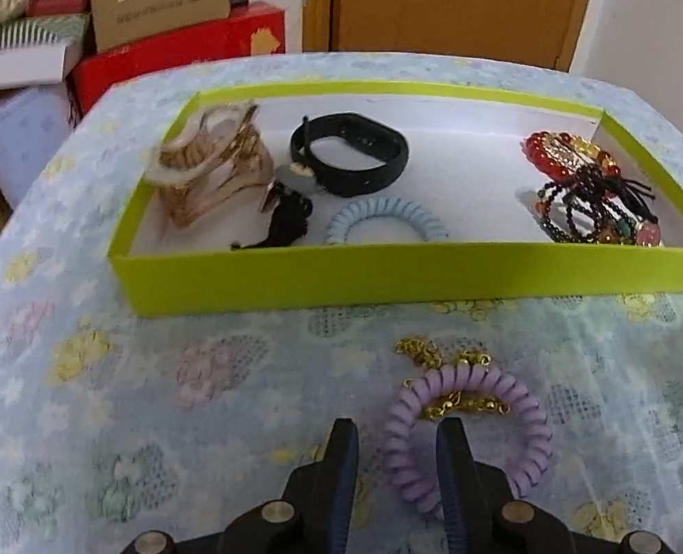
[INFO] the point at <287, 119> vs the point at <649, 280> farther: The point at <287, 119>
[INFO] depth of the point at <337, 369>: 14 cm
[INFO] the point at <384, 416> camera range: 13 cm
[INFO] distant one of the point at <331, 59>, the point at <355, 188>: The point at <331, 59>
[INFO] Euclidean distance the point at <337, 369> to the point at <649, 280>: 15 cm
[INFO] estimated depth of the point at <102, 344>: 15 cm
